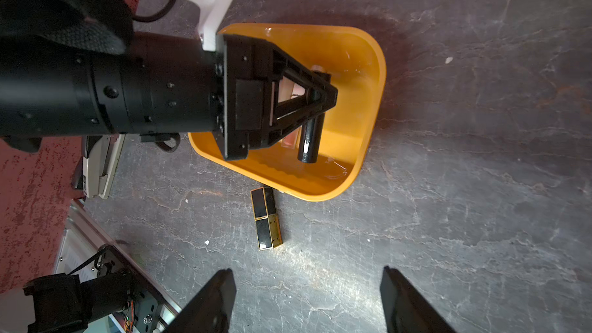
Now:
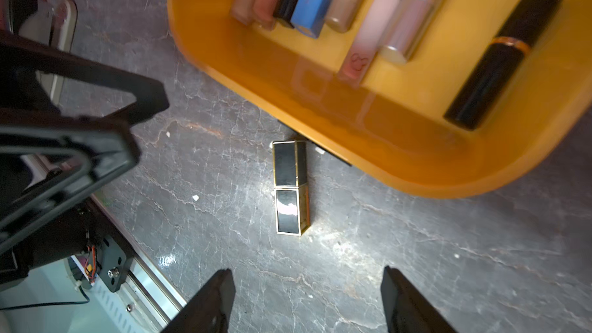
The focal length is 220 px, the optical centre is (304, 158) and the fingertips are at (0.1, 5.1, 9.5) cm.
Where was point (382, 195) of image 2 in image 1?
[321, 211]
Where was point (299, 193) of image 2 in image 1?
[269, 220]
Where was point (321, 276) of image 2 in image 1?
[294, 278]
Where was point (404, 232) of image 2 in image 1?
[337, 232]
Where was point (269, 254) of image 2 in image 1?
[259, 272]
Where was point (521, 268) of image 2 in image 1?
[403, 239]
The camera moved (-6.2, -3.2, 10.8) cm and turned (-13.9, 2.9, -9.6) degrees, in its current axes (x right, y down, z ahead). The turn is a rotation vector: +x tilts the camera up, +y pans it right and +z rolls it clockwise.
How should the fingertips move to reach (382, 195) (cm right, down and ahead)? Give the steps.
In image 1: (321, 211)
Lens distortion: small
With the camera's turn undone = (321, 211) rotated by (13.9, -2.9, 9.6) degrees = (305, 158)
Shift in x = 305 - 382 = -77 px
Pixels from centre = 305 - 304 = 1 px
Depth = (focal length * move right - pixels from centre * move ahead) / shift = (220 * (-6.2) - 1 * 10.8) / (-77) = (-1364 - 10.8) / (-77) = -1374.8 / (-77) = 17.9 cm
Right of the camera ≈ 6.4 cm
Down from the camera ≈ 2.8 cm
From the fingertips = (right, down, depth) - fingertips = (6.4, 2.8, 17.9) - (0.1, 5.1, 9.5) = (6.3, -2.3, 8.4) cm
Between the fingers? no
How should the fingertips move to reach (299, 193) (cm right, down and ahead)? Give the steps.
In image 1: (269, 220)
Lens distortion: small
With the camera's turn undone = (269, 220) rotated by (13.9, -2.9, 9.6) degrees = (254, 158)
Shift in x = 254 - 299 = -45 px
Pixels from centre = 254 - 304 = -50 px
Depth = (focal length * move right - pixels from centre * move ahead) / shift = (220 * (-6.2) - (-50) * 10.8) / (-45) = (-1364 - (-540)) / (-45) = -824 / (-45) = 18.3 cm
Right of the camera ≈ -0.5 cm
Down from the camera ≈ 2.7 cm
From the fingertips = (right, down, depth) - fingertips = (-0.5, 2.7, 18.3) - (0.1, 5.1, 9.5) = (-0.6, -2.4, 8.8) cm
Between the fingers? no
